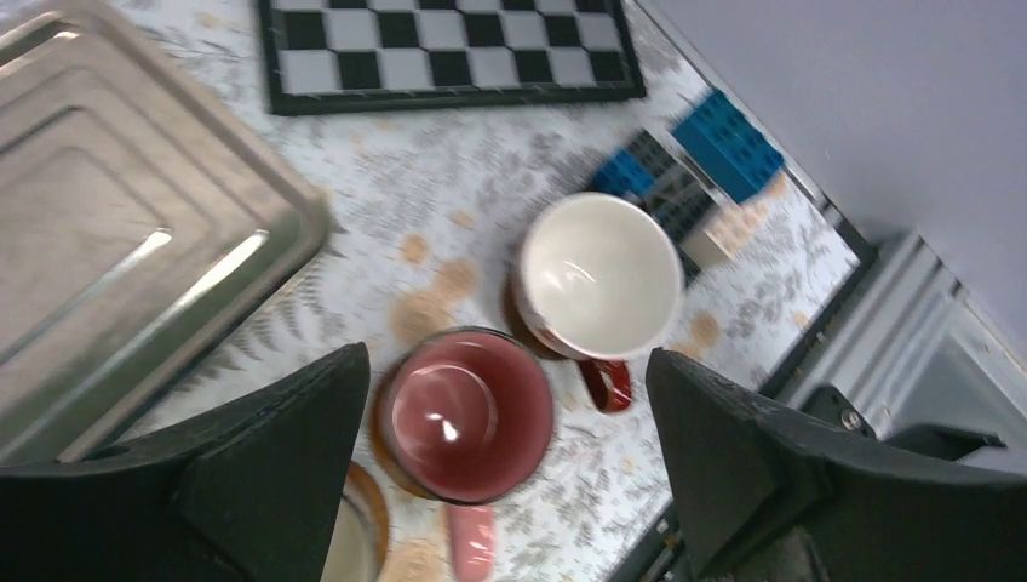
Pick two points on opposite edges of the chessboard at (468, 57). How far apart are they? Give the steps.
Actual size ≈ 31.1 cm
Edge pixels: (265, 57), (636, 57)
Apparent size = 636 - 265 = 371 px
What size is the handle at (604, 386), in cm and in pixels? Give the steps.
Actual size ≈ 3.4 cm
Edge pixels: (604, 360), (604, 412)
Apparent size = 412 - 360 = 52 px
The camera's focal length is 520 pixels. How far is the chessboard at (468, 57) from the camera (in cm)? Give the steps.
Depth = focal length · actual size / apparent size = 520 · 31.1 / 371 = 43.6 cm
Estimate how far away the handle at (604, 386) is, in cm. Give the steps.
Depth = focal length · actual size / apparent size = 520 · 3.4 / 52 = 34.0 cm
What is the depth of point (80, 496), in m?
0.05
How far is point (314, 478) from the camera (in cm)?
10.9
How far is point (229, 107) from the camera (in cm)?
38.6
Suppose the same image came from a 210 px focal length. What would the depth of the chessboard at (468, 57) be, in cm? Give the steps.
Depth = focal length · actual size / apparent size = 210 · 31.1 / 371 = 17.6 cm
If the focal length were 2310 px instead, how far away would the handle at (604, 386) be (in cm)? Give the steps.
Depth = focal length · actual size / apparent size = 2310 · 3.4 / 52 = 151.0 cm
